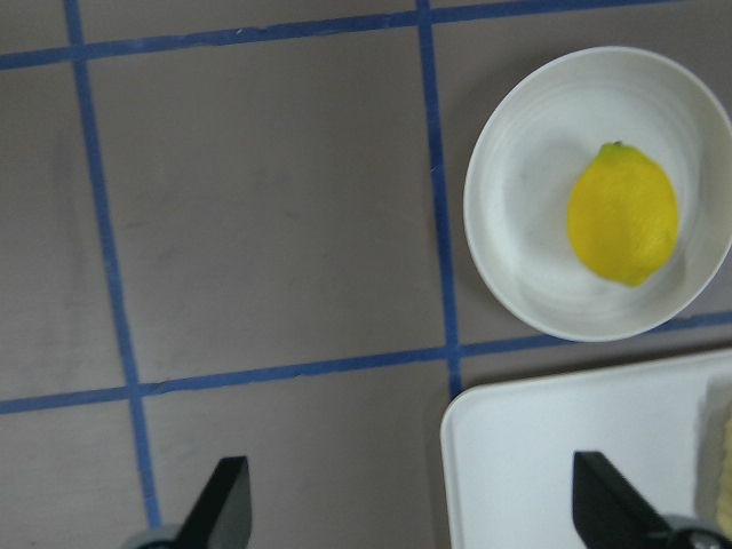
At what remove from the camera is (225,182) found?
0.376 metres

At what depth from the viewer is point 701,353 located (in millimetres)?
413

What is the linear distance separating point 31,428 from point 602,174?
1.442 ft

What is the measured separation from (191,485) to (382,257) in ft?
0.741

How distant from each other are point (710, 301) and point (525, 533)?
9.14 inches

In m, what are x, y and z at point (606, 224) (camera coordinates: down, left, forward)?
(-0.031, -0.150, 0.335)

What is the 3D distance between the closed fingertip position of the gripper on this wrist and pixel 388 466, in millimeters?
267

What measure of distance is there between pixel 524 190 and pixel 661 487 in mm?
265

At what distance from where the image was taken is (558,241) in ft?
1.284

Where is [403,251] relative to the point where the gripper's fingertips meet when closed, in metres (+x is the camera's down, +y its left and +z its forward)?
(-0.075, -0.014, 0.229)

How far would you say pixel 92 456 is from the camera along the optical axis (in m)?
0.397

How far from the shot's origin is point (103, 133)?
14.43 inches

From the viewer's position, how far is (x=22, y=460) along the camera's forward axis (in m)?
0.394

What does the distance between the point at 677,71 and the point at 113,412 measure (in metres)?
0.466

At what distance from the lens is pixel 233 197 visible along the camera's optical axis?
1.238ft

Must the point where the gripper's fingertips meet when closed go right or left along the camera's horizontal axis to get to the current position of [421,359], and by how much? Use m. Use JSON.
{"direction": "right", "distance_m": 0.028}

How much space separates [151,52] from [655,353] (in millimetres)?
430

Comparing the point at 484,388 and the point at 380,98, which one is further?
the point at 484,388

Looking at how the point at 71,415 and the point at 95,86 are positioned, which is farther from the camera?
the point at 71,415

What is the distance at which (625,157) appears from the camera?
1.112 feet

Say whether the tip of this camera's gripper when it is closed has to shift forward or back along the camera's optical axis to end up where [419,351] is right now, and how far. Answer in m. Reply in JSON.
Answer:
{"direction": "forward", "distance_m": 0.240}

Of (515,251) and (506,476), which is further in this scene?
(506,476)

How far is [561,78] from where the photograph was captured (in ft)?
1.196

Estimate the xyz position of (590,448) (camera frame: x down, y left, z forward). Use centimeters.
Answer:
(14.0, -17.8, 42.6)

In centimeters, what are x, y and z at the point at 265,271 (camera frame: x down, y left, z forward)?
(-0.2, 7.4, 38.6)
